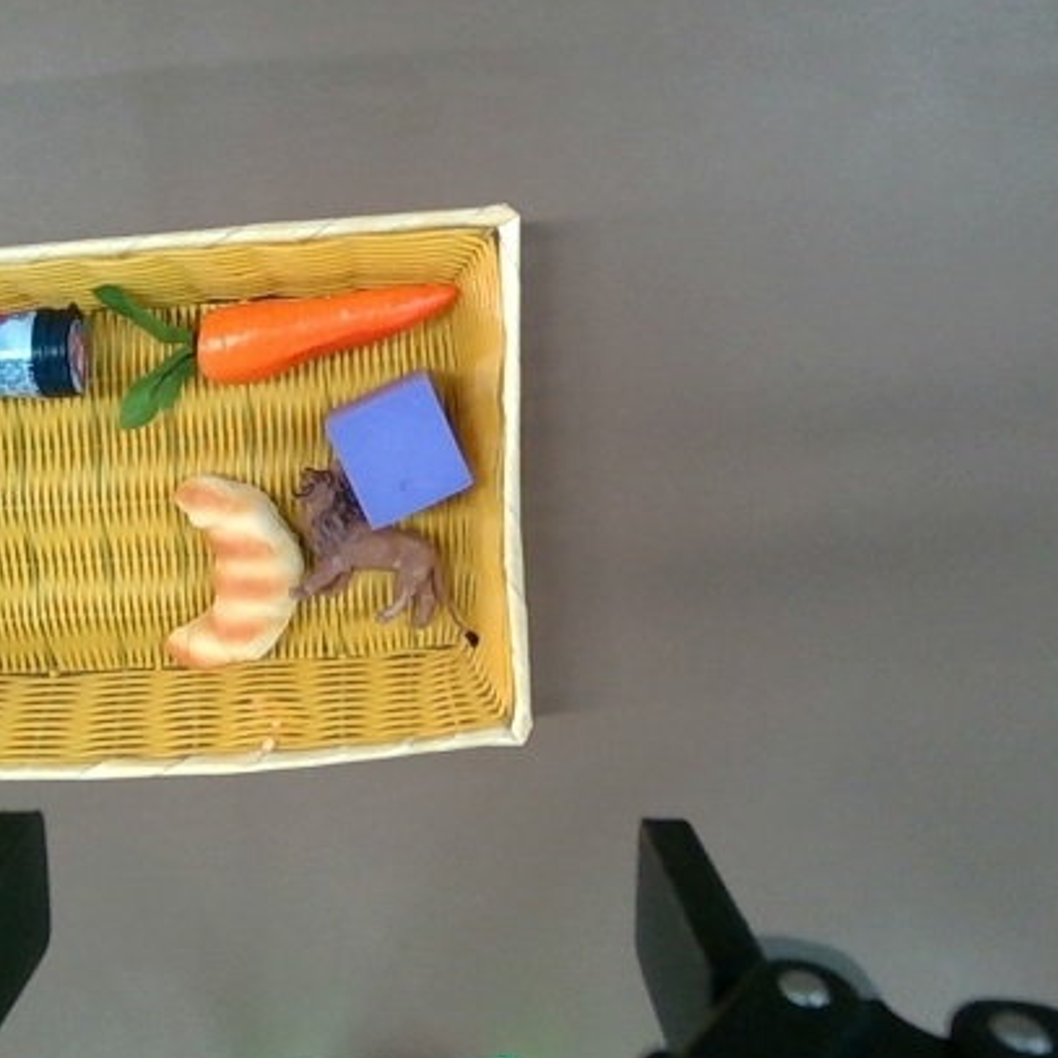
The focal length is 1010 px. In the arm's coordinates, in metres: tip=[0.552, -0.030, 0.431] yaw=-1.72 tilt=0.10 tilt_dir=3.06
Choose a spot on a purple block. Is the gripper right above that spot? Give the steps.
Purple block: pixel (393, 438)
Where the gripper would land: (386, 438)
Offset right in the picture ≈ 0.004 m
Offset up in the picture ≈ 0.001 m
Picture right, in the arm's axes = (cos(yaw), sin(yaw)) = (cos(-1.72), sin(-1.72)) = (-0.149, -0.989)
Picture up, in the arm's axes = (-sin(yaw), cos(yaw)) = (0.989, -0.149)
Move = offset right × picture right + offset up × picture up = 0.004 × (-0.149, -0.989) + 0.001 × (0.989, -0.149) = (0.000, -0.004) m
Target = tip + move = (0.552, -0.030) + (0.000, -0.004) = (0.552, -0.034) m
Distance to move = √(0.000² + (-0.004)²) = 0.004 m
Lined up (within 0.02 m)? 0.004 < 0.02, so yes
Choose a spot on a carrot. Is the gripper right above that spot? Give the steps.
Carrot: pixel (248, 341)
Where the gripper would land: (386, 438)
Offset right in the picture ≈ -0.072 m
Offset up in the picture ≈ 0.050 m
Picture right, in the arm's axes = (cos(yaw), sin(yaw)) = (cos(-1.72), sin(-1.72)) = (-0.149, -0.989)
Picture up, in the arm's axes = (-sin(yaw), cos(yaw)) = (0.989, -0.149)
Move = offset right × picture right + offset up × picture up = -0.072 × (-0.149, -0.989) + 0.050 × (0.989, -0.149) = (0.060, 0.064) m
Target = tip + move = (0.552, -0.030) + (0.060, 0.064) = (0.612, 0.034) m
Distance to move = √(0.060² + 0.064²) = 0.088 m
Lined up (within 0.02 m)? 0.088 ≥ 0.02, so no
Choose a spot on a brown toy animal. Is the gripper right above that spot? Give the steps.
Brown toy animal: pixel (347, 547)
Where the gripper would land: (386, 438)
Offset right in the picture ≈ -0.023 m
Offset up in the picture ≈ -0.066 m
Picture right, in the arm's axes = (cos(yaw), sin(yaw)) = (cos(-1.72), sin(-1.72)) = (-0.149, -0.989)
Picture up, in the arm's axes = (-sin(yaw), cos(yaw)) = (0.989, -0.149)
Move = offset right × picture right + offset up × picture up = -0.023 × (-0.149, -0.989) + (-0.066) × (0.989, -0.149) = (-0.062, 0.033) m
Target = tip + move = (0.552, -0.030) + (-0.062, 0.033) = (0.490, 0.003) m
Distance to move = √((-0.062)² + 0.033²) = 0.070 m
Lined up (within 0.02 m)? 0.070 ≥ 0.02, so no
